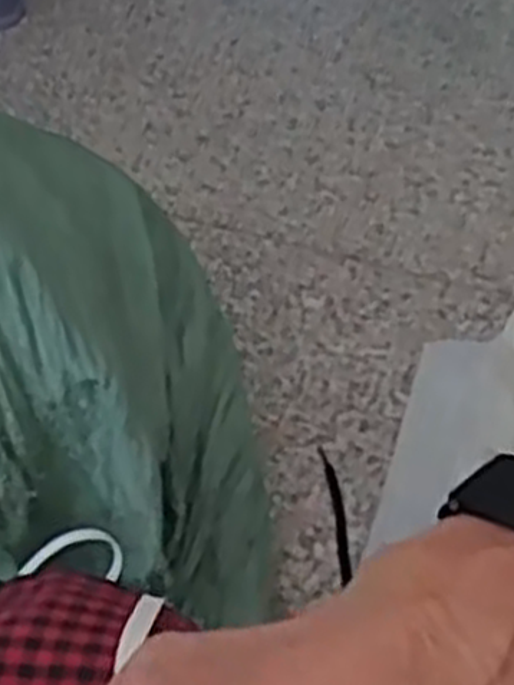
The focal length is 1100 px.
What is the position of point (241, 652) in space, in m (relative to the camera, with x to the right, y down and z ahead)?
(-0.004, 0.076, 0.282)

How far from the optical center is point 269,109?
1.32 metres

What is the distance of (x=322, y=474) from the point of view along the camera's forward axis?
0.95m

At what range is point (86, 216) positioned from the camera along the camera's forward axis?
847 mm

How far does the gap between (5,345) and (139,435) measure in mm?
112

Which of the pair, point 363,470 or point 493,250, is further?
point 493,250

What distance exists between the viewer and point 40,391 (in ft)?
2.50

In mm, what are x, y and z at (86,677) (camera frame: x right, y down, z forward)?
(-57, 110, 379)

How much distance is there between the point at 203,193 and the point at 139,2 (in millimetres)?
454

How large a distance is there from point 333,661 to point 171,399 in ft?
1.92

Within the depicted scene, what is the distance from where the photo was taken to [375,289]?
1.10 meters

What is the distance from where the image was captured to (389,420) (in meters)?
0.99

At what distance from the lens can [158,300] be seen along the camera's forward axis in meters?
0.87

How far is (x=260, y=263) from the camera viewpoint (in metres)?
1.14

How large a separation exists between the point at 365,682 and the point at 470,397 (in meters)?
0.50

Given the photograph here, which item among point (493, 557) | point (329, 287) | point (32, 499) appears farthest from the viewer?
point (329, 287)

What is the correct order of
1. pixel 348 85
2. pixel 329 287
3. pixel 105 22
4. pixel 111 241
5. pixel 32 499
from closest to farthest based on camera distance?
pixel 32 499 → pixel 111 241 → pixel 329 287 → pixel 348 85 → pixel 105 22

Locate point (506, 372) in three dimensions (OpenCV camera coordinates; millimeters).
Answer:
(161, 18, 727)

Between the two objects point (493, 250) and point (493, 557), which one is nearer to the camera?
point (493, 557)

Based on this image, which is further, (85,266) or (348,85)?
(348,85)

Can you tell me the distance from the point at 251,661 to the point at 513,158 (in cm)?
103.1

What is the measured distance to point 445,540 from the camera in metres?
0.31

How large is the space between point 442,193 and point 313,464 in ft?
1.29
